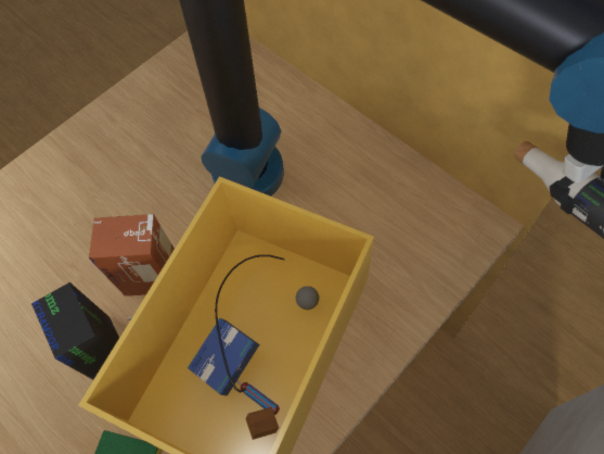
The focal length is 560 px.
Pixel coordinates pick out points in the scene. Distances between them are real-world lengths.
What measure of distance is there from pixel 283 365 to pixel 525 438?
930 millimetres

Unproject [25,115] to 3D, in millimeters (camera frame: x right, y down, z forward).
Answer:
(-1024, -412, 2091)

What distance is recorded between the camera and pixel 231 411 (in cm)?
88.1

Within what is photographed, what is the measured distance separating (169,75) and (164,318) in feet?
1.905

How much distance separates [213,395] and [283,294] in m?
0.200

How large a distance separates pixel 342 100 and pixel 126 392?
68.8 centimetres

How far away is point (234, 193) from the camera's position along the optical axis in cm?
89.3

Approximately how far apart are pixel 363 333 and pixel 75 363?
0.445 meters

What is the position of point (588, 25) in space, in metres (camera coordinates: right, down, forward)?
(0.266, -0.187, 0.516)

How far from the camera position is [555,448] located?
1207 millimetres

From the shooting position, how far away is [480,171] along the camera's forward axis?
0.983 metres

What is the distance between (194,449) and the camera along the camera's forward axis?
85.8 centimetres

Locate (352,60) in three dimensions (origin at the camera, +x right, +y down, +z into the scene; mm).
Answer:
(94, -306, 1029)

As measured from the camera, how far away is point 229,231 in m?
0.989

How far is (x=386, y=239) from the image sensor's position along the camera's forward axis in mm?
1005

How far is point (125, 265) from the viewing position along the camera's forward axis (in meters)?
0.864

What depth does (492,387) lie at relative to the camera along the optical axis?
5.131 ft
